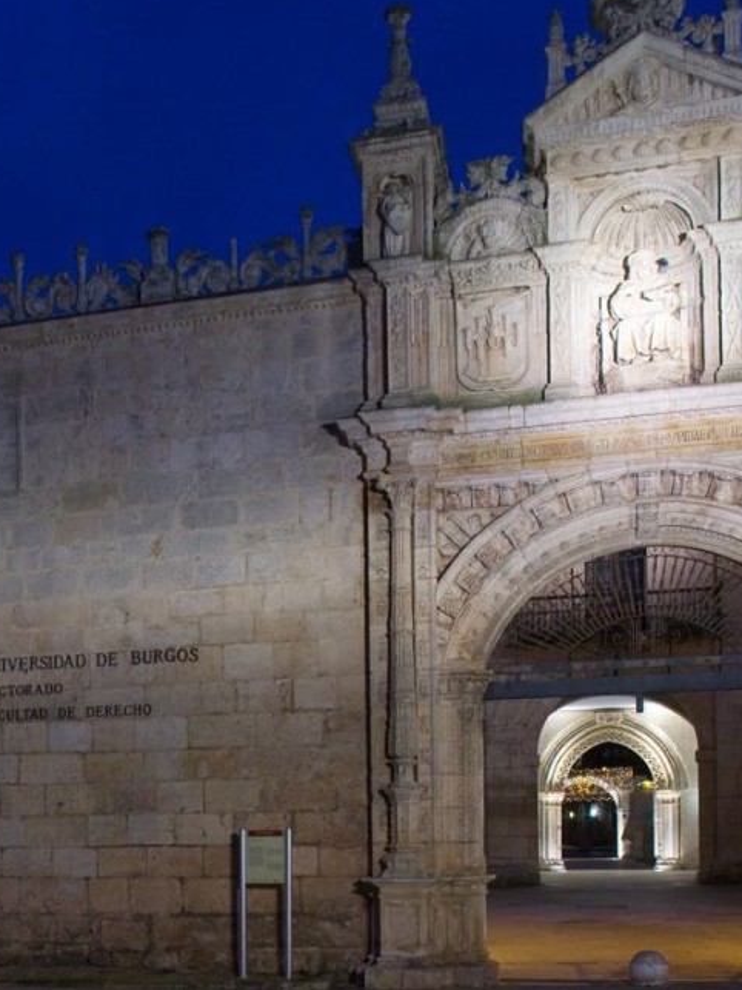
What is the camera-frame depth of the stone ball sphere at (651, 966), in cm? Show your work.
Opposite edges: (628, 968), (669, 968)
True size across the view: about 27.2 cm
Size in pixels = 669 - 628 = 41 px
Focal length: about 1490 px
Distance from the camera = focal length * true size / size in pixels = 1490 * 27.2 / 41 = 988.5 cm
